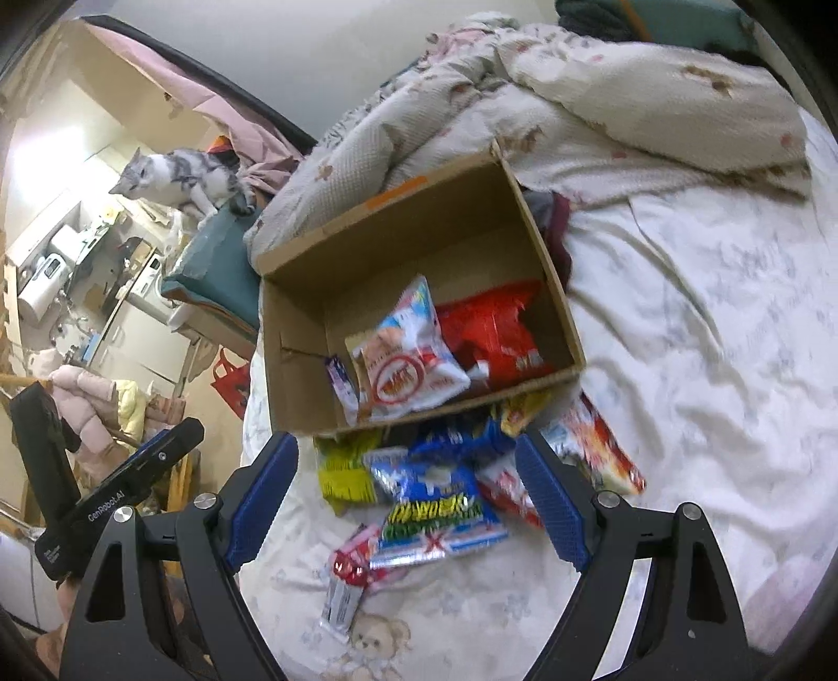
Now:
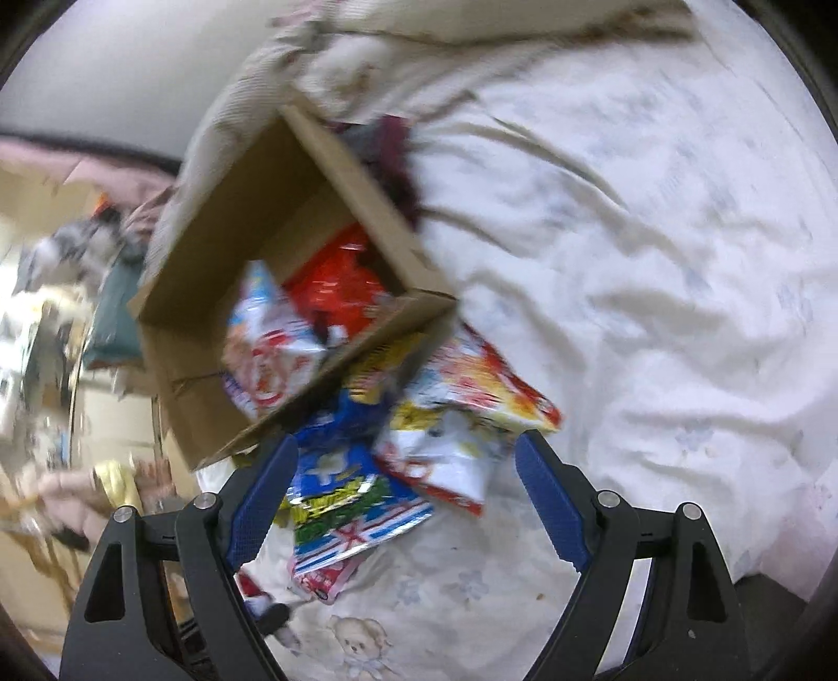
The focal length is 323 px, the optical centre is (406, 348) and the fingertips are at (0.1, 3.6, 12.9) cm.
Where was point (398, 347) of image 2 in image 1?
[535, 399]
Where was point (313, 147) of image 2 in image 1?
[521, 205]
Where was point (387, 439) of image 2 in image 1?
[503, 469]
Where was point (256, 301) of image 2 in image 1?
[416, 314]
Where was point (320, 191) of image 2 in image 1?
[484, 237]
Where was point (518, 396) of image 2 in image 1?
[616, 462]
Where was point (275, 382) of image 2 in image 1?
[404, 389]
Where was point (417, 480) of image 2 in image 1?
[521, 508]
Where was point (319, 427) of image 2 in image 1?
[451, 444]
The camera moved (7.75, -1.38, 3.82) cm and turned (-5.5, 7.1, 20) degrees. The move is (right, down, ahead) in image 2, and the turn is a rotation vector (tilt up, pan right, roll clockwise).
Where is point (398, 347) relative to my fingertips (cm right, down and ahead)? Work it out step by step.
Same point in image 1: (535, 399)
Lens distortion: too large to triangulate
Depth by eye ≈ 20.4 cm
Right of the camera = (x - centre x) * depth / focal length = (398 - 406) * 20.4 / 323 = -0.5 cm
Down from the camera = (y - centre y) * depth / focal length = (347 - 348) * 20.4 / 323 = -0.1 cm
Offset = (right, down, depth) - fingertips = (-0.5, -0.1, 20.4) - (0.1, 3.6, 12.9) = (-0.6, -3.7, 7.5) cm
If I closed now, would that point be between the fingertips? no
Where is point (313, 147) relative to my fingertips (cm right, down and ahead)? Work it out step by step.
Same point in image 1: (521, 205)
Lens distortion: too large to triangulate
Depth by eye ≈ 16.7 cm
Right of the camera ≈ -5.7 cm
Down from the camera ≈ -12.5 cm
Offset = (right, down, depth) - fingertips = (-5.7, -12.5, 16.7) - (0.1, 3.6, 12.9) = (-5.8, -16.1, 3.8) cm
If I closed now, would that point be between the fingertips? no
